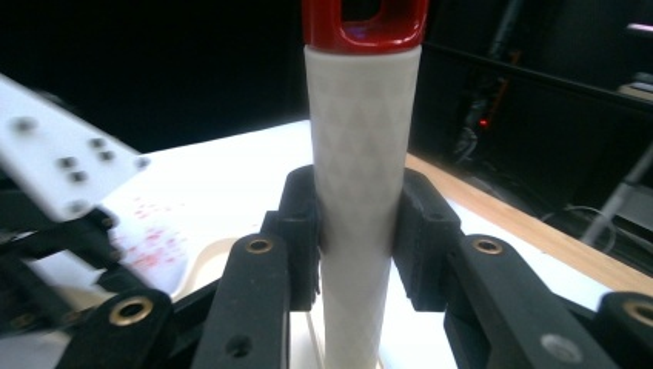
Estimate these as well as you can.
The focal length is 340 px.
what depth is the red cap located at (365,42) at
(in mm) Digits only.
64
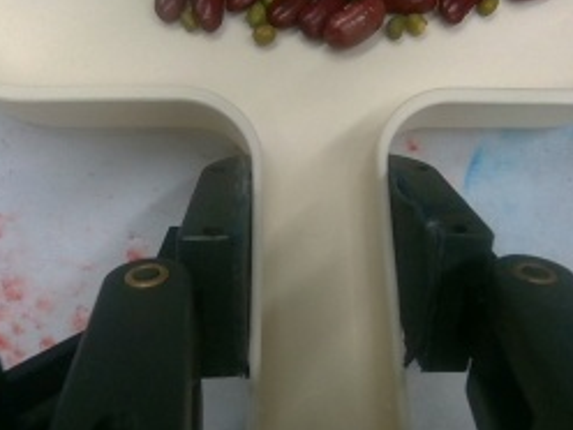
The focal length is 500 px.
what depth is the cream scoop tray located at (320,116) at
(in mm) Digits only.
109
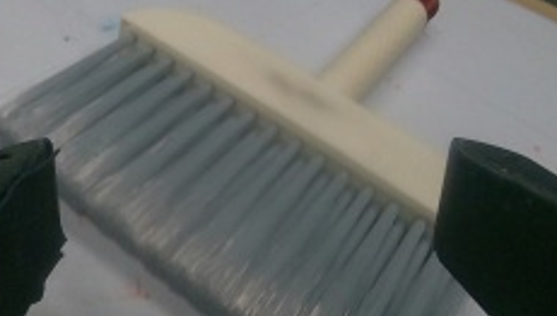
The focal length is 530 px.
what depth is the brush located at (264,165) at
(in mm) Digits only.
177
